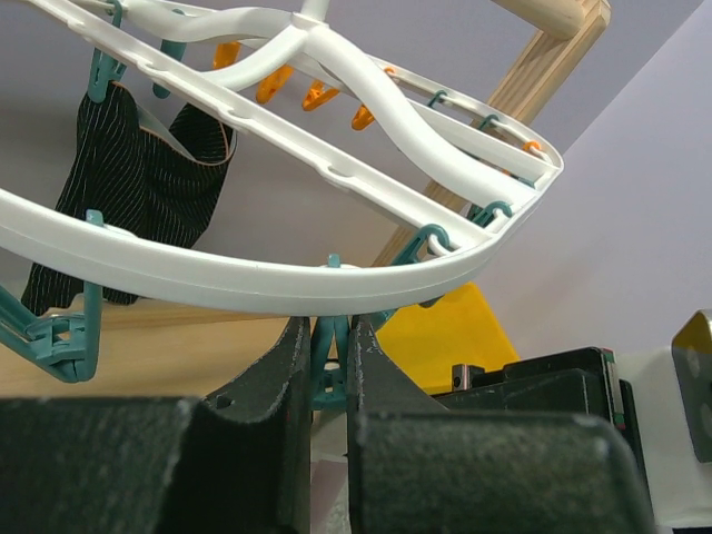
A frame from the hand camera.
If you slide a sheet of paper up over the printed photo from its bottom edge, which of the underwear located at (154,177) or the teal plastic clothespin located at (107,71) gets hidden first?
the underwear
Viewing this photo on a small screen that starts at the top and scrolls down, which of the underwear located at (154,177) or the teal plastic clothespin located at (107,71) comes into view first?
the teal plastic clothespin
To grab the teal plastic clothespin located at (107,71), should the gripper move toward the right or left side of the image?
left
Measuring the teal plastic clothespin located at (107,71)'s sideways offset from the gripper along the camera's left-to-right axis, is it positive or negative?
negative
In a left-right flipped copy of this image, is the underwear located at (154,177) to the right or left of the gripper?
right
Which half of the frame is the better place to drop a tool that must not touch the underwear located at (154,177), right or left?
right
